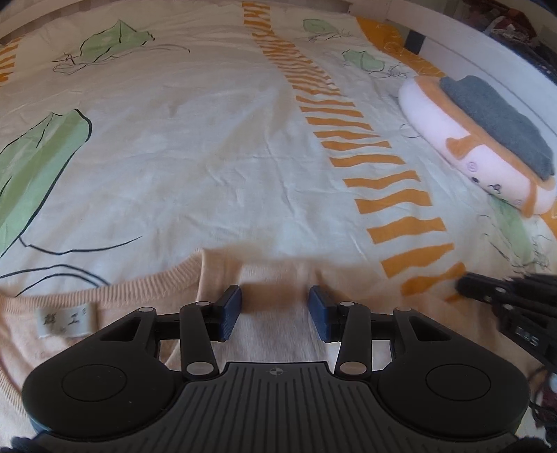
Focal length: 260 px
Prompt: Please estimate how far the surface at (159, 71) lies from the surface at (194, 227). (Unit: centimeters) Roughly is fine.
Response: 33

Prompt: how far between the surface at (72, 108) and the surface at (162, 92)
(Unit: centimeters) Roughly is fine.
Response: 15

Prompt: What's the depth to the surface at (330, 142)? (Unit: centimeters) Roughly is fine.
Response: 28

